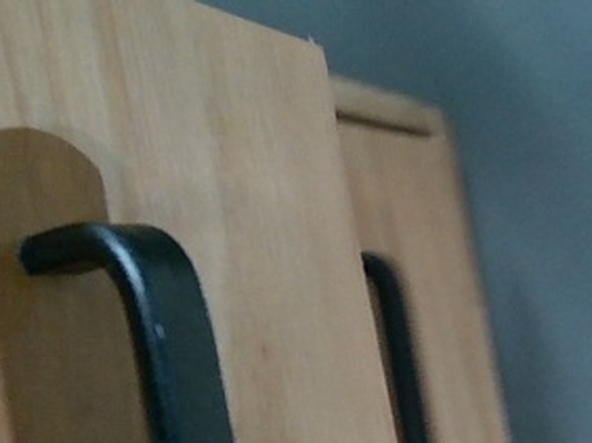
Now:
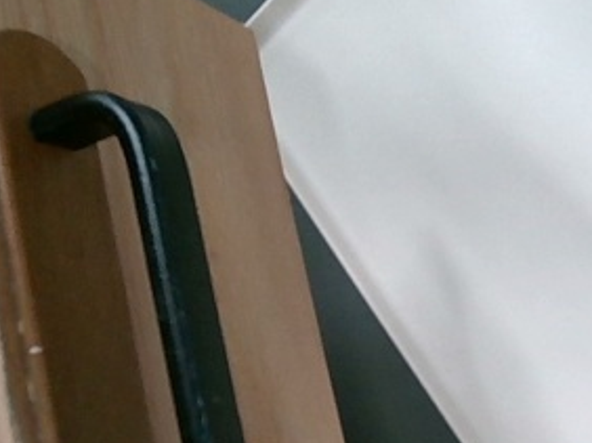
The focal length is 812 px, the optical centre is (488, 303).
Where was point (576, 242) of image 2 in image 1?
out of view
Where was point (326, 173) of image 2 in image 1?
out of view
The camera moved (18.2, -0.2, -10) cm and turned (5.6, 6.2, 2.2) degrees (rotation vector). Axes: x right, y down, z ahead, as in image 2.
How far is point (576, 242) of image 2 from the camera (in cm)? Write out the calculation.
In image 1: out of view, so can't triangulate
Depth by eye ≈ 40.6 cm
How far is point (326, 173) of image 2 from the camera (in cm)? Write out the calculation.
In image 1: out of view, so can't triangulate
Depth by eye ≈ 45.6 cm
